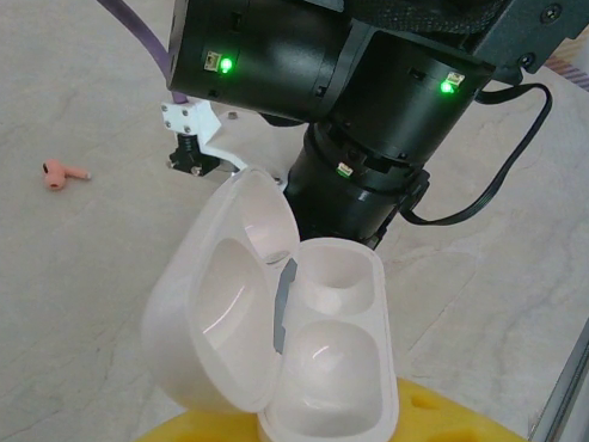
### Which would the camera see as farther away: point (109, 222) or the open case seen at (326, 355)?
point (109, 222)

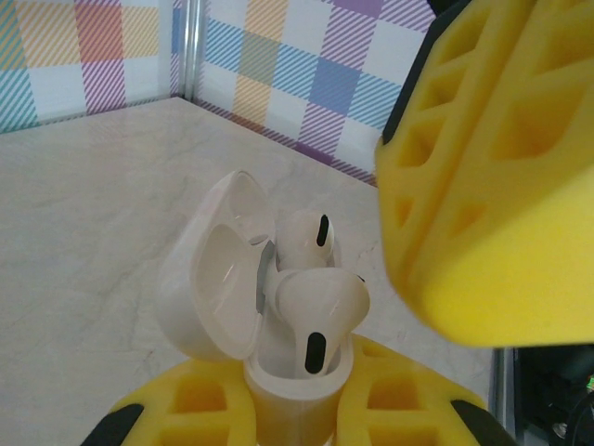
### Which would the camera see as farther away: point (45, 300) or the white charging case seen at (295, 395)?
point (45, 300)

